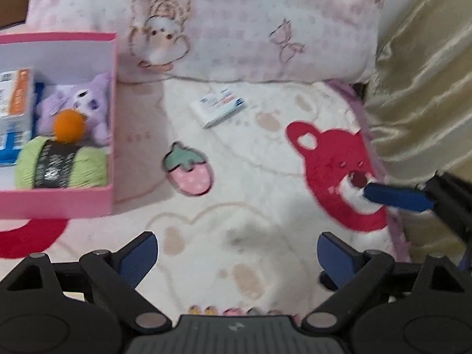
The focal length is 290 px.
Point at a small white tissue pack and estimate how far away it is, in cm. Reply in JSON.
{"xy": [218, 108], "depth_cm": 42.8}
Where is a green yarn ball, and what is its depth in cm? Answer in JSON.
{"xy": [62, 163], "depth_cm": 26.5}
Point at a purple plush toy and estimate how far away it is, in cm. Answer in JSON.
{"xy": [91, 103], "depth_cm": 34.1}
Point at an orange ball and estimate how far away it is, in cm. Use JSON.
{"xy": [69, 124], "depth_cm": 30.1}
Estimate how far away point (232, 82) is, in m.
0.484
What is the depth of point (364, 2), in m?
0.443
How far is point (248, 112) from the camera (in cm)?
47.1
